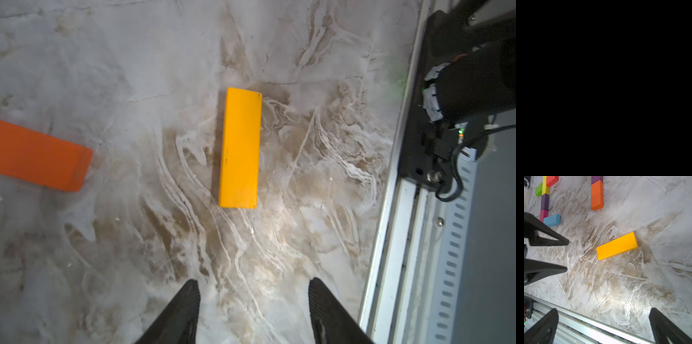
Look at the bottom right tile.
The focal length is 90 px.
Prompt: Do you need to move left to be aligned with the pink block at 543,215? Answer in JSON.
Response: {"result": true}

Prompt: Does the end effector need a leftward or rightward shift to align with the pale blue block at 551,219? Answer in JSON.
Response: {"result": "left"}

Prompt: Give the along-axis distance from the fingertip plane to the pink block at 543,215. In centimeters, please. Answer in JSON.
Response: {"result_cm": 33.1}

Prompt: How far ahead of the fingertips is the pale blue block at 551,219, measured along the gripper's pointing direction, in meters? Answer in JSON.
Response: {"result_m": 0.290}

